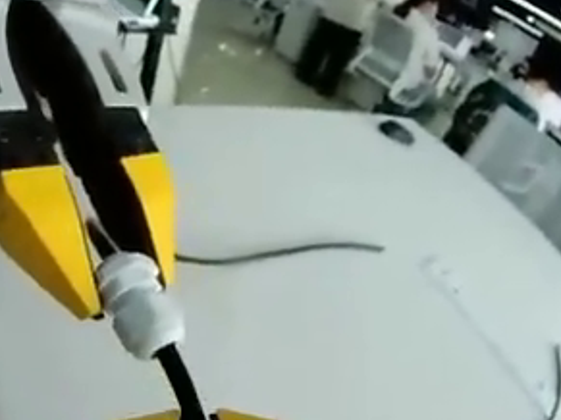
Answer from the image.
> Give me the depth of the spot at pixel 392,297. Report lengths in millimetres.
480 mm
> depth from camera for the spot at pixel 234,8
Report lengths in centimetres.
447.6 cm
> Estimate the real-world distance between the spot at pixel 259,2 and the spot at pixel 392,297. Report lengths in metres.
4.729 m
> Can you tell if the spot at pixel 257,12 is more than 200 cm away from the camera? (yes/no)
yes
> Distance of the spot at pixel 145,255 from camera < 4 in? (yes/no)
no
